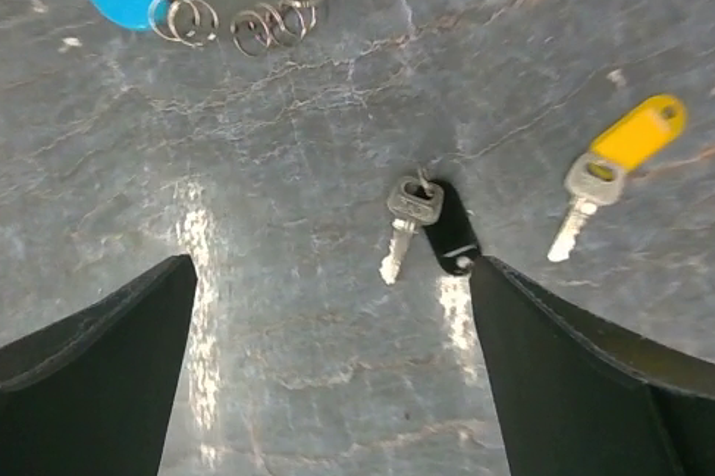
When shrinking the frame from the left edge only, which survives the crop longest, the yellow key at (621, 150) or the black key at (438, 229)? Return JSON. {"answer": "the yellow key"}
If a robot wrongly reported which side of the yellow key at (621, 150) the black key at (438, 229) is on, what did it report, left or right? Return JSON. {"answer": "right"}
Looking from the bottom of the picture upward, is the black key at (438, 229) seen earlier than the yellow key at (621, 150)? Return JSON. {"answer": "yes"}
